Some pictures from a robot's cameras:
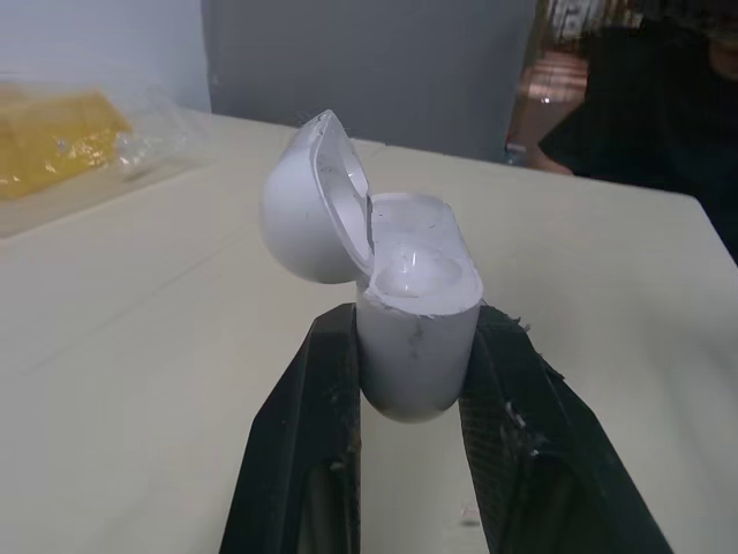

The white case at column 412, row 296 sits 70 millimetres from the camera.
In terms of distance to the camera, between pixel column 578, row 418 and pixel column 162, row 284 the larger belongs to pixel column 162, row 284.
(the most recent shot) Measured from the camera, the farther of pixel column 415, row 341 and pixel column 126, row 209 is pixel column 126, row 209.
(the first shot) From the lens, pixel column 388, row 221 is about 84 millimetres away.
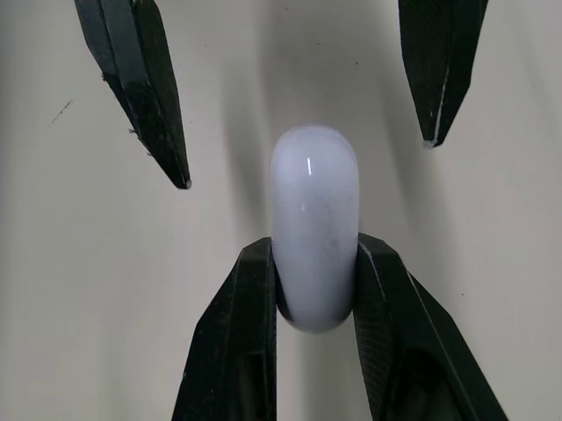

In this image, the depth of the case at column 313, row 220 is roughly 72 millimetres.
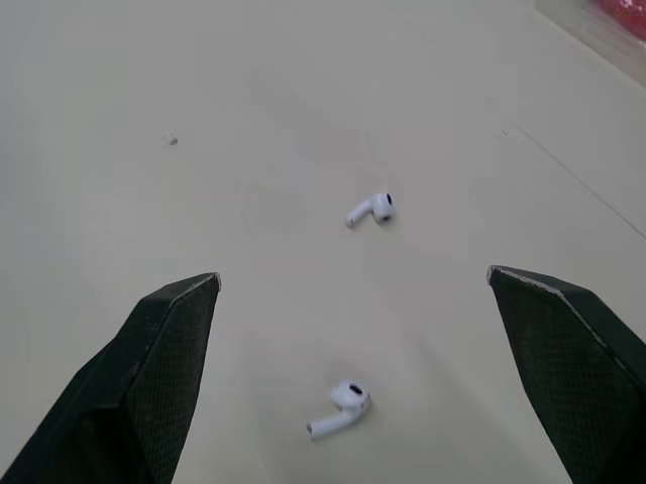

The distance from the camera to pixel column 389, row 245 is 223 millimetres.
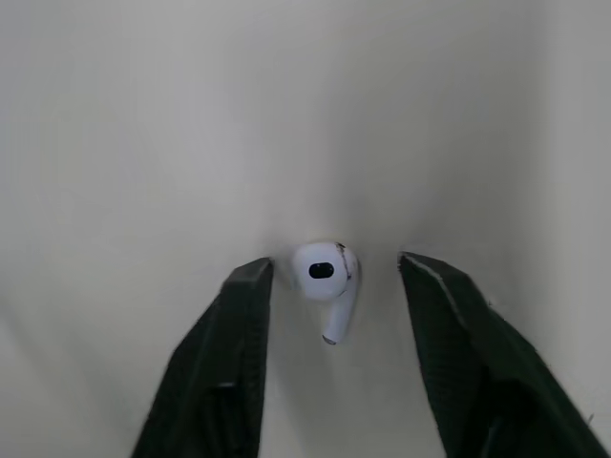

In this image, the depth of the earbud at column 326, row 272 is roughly 93 millimetres.
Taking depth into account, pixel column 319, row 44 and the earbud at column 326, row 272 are 52 millimetres apart.
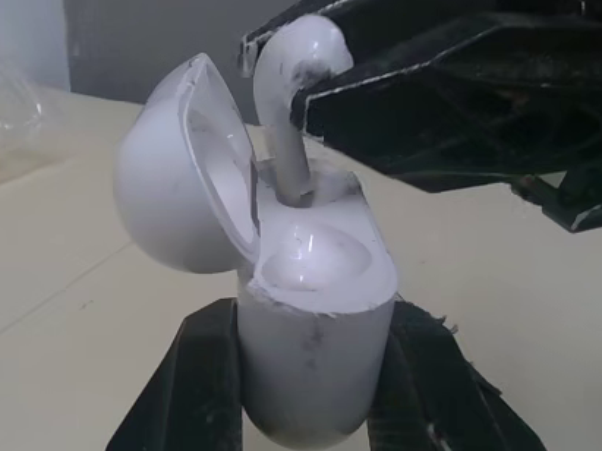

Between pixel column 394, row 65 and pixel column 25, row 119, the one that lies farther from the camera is pixel column 25, row 119.
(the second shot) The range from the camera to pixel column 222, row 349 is 60 millimetres.
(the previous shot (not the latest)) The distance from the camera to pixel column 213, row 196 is 94 millimetres.
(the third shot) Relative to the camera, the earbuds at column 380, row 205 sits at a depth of 229 millimetres.
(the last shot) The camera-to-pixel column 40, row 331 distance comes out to 290 millimetres.
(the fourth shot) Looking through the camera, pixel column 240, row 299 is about 73 millimetres away.
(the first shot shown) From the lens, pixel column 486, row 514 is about 71 millimetres away.
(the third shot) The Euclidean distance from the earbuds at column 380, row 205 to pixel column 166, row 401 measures 179 millimetres.
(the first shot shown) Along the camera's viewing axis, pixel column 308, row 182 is 68 millimetres out.
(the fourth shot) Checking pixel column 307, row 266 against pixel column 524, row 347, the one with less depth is pixel column 524, row 347.
